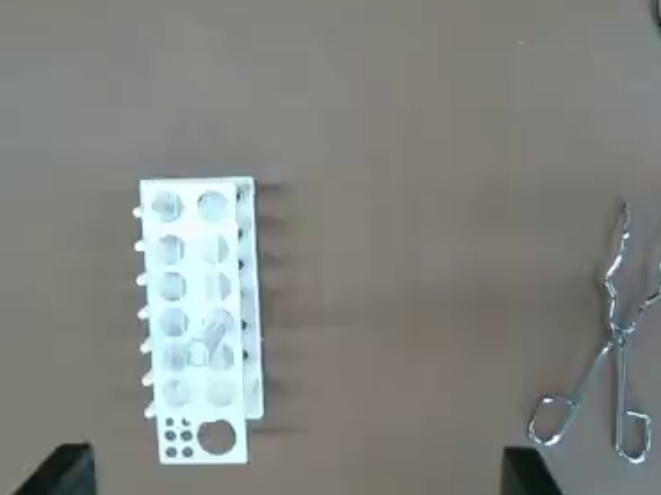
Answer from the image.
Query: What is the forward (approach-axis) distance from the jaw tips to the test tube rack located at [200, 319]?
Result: about 367 mm
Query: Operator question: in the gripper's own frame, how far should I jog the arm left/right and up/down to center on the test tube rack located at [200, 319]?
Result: 105 mm left; 63 mm down
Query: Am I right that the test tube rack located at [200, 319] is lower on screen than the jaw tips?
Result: no
